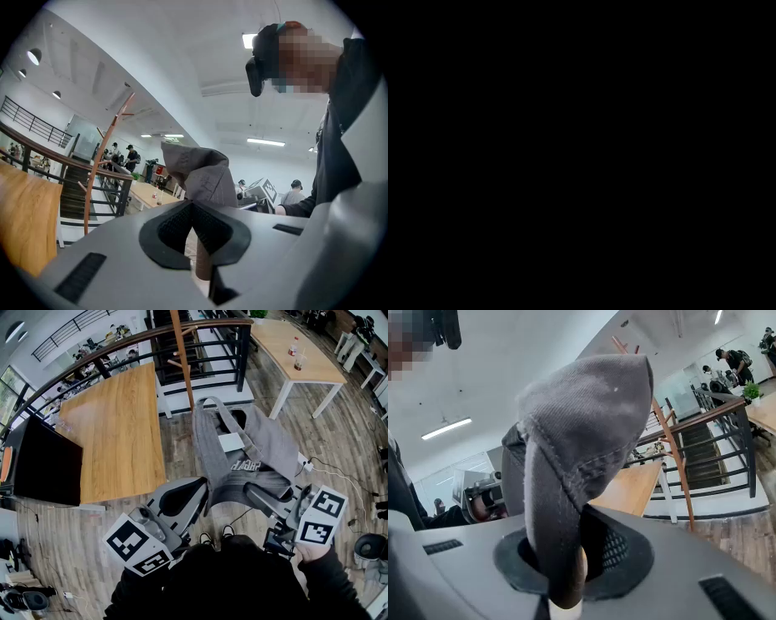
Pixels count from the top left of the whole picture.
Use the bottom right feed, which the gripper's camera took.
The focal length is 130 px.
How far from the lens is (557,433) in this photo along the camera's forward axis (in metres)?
0.068

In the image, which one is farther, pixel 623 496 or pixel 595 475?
pixel 623 496

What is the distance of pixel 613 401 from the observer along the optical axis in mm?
79

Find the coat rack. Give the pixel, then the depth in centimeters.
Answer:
[674,450], 58.5 centimeters

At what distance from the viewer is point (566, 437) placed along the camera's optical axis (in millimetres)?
71

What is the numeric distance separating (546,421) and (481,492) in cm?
19.7

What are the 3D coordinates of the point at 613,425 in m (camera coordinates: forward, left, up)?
(0.081, -0.022, 0.026)

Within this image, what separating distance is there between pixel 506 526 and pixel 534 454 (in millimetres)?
54

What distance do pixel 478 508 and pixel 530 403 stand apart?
220mm

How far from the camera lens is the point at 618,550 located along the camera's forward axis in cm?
7.1

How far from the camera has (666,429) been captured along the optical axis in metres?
0.567

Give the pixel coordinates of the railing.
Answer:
(712, 415)

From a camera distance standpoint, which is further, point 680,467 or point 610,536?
point 680,467

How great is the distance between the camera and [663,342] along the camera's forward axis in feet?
8.525

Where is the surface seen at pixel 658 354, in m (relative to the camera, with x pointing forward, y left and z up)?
(3.018, -2.767, 3.745)

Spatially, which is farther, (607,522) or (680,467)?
(680,467)

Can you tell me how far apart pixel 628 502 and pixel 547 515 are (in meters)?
0.865

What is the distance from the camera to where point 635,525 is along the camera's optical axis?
0.077 meters

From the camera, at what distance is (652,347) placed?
2753mm

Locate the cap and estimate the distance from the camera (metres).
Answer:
(585,431), 0.074 metres
